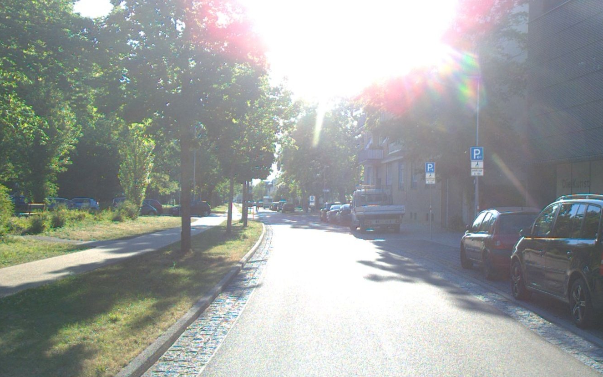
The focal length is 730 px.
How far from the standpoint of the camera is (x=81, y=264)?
17581 mm

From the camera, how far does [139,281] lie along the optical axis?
1448 cm

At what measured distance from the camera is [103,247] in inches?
917

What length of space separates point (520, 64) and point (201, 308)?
3360cm

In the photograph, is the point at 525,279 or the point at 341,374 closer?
the point at 341,374

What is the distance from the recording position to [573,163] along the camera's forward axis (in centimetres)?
3251

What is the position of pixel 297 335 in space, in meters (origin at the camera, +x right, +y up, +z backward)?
(-0.05, -1.77, -9.24)

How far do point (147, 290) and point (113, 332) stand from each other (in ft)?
13.3

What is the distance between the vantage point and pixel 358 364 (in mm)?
7585

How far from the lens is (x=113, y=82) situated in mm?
17349

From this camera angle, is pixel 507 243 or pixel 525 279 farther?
pixel 507 243

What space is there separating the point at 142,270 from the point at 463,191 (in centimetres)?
2575

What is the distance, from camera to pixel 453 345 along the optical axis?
336 inches

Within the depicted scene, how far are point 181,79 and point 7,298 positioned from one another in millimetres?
7991

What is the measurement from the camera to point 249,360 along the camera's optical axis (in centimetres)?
802

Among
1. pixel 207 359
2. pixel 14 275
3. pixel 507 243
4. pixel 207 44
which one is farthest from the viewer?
pixel 207 44

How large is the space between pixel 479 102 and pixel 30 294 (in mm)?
26627

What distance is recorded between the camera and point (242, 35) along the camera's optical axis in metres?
17.2

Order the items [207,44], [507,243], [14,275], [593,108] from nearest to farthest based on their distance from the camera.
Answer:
[507,243]
[14,275]
[207,44]
[593,108]

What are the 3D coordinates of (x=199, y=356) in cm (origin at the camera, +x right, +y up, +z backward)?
(-115, -180, -831)

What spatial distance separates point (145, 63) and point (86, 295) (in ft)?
18.7

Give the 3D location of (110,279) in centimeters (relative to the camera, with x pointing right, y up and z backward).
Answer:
(-378, -172, -1478)
